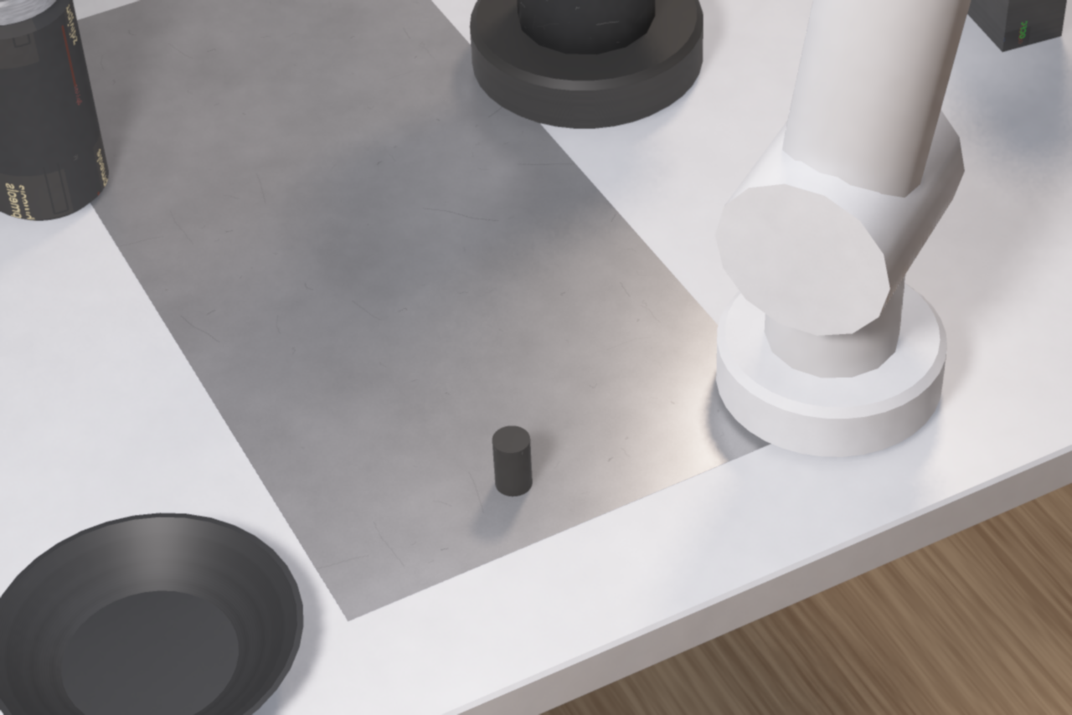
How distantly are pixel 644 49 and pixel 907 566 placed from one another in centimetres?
74.3

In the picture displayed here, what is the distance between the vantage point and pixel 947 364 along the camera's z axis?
1.19m

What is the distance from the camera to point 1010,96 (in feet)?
4.44

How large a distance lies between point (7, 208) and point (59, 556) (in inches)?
11.06

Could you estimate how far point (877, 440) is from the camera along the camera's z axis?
1138mm

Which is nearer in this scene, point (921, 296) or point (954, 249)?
point (921, 296)

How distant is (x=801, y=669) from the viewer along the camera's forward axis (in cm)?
186.7

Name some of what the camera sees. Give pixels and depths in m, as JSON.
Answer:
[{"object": "plate", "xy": [149, 621], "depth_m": 1.080}]

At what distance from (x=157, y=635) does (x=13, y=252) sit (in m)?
0.30

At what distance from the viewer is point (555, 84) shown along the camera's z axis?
132.4 cm

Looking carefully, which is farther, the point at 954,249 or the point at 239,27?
the point at 239,27

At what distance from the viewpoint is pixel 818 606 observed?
6.280 feet

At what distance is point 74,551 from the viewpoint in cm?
109.2

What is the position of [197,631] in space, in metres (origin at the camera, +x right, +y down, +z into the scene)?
(-0.159, 0.128, 1.075)

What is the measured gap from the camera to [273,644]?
1.05 meters

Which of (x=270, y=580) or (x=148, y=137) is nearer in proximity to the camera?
(x=270, y=580)

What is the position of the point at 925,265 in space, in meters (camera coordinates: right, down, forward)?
(0.212, -0.050, 1.249)

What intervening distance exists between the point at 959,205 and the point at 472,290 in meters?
0.28
